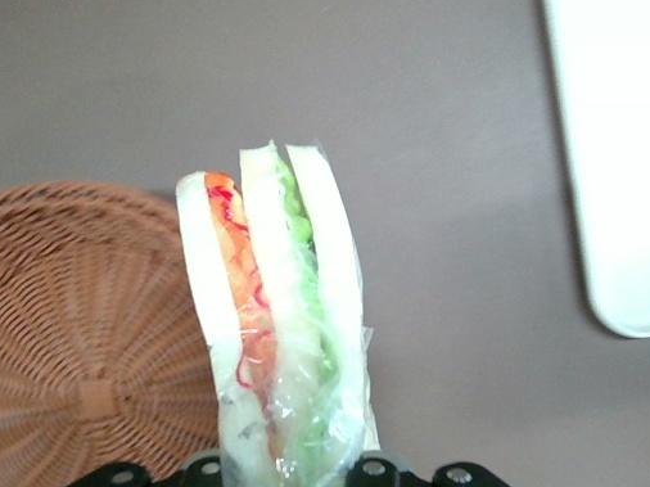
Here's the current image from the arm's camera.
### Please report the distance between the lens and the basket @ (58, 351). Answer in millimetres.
~350 millimetres

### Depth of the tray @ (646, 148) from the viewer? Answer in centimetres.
~32.3 centimetres

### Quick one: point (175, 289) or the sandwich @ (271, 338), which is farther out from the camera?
Point (175, 289)

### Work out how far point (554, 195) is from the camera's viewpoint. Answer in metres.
~0.331 metres

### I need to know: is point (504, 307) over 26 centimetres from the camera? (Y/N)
Y

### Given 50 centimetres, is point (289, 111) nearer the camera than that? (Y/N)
Y

